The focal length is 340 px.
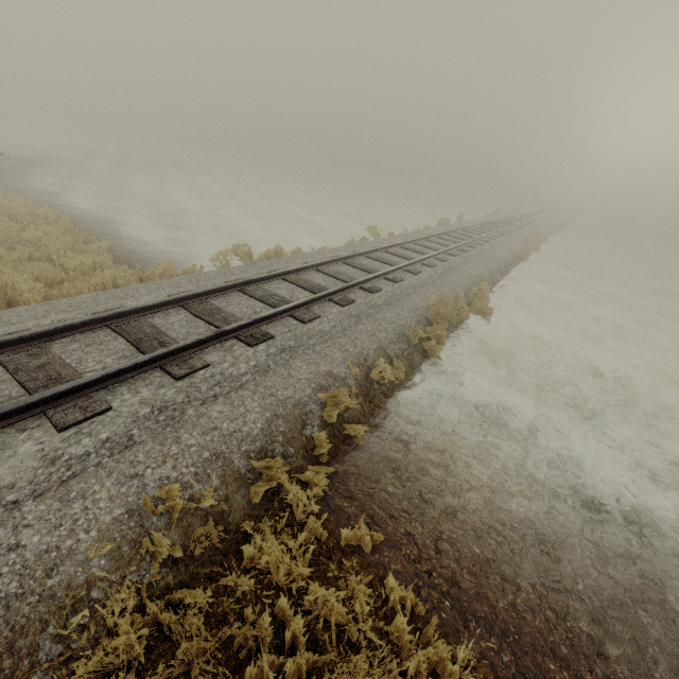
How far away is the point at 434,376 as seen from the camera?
7.71 meters

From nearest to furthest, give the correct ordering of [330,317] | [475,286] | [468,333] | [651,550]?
[651,550], [330,317], [468,333], [475,286]

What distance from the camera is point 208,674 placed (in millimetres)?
2842

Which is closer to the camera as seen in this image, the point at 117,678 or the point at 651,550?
the point at 117,678

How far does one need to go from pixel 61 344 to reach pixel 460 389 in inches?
287

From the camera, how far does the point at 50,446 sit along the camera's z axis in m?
3.64

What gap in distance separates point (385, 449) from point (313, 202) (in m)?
26.9

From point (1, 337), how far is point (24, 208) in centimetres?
1042

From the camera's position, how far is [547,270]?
21.1m

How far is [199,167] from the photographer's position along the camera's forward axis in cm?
3303

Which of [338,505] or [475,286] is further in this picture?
[475,286]

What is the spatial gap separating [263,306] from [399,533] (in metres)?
5.05

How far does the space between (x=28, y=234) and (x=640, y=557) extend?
574 inches

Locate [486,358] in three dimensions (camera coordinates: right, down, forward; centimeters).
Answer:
(393, 50, 909)

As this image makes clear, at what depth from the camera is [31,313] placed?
19.6 feet

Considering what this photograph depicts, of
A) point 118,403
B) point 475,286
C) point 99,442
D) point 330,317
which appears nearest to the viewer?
point 99,442

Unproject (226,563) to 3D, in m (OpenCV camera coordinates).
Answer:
(-1.18, 2.35, 3.56)

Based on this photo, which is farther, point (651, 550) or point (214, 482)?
point (651, 550)

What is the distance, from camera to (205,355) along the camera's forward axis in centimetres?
548

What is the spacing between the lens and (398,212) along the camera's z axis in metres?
31.8
